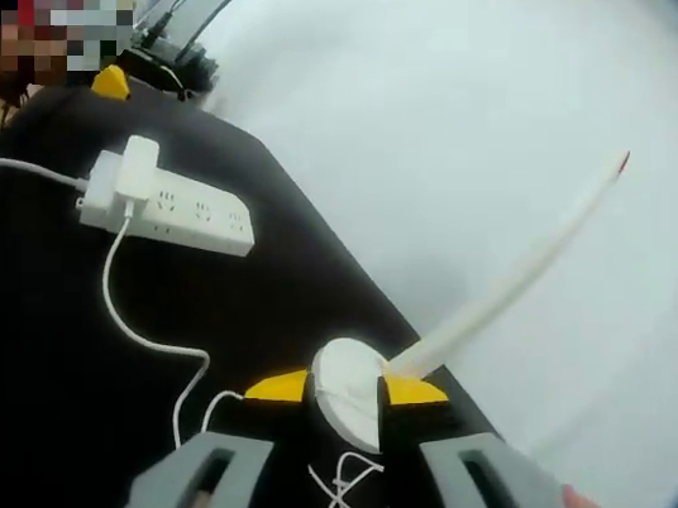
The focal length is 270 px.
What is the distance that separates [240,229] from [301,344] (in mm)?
145

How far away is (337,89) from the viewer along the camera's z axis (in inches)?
27.42

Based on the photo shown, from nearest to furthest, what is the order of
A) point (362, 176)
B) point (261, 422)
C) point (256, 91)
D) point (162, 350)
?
point (261, 422) → point (162, 350) → point (362, 176) → point (256, 91)

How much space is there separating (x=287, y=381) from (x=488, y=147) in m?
0.587

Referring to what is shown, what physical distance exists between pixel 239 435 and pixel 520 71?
78.6 cm

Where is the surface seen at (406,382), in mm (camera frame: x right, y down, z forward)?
(26, 51, 95)

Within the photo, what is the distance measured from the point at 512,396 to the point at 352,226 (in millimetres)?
537

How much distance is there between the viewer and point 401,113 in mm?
589

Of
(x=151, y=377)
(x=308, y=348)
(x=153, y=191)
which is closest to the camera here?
(x=151, y=377)

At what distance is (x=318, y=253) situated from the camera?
47.9 cm

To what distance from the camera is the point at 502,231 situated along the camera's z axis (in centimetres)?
46.2

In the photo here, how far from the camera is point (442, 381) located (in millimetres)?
432

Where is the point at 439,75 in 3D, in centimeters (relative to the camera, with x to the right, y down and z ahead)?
(25.4, -46.1, 54.1)

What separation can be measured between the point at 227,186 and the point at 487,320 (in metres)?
0.418

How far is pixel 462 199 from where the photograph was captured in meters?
0.509

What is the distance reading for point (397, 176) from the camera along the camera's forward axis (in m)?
0.586

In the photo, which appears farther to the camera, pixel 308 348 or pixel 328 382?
pixel 308 348

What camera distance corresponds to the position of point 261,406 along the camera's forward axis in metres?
0.078

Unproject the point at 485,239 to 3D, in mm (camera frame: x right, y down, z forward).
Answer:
(292, -29, 481)

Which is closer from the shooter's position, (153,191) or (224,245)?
(153,191)

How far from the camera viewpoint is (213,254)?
10.64 inches

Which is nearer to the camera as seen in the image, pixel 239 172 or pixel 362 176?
pixel 239 172

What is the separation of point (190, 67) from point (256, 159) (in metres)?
0.943
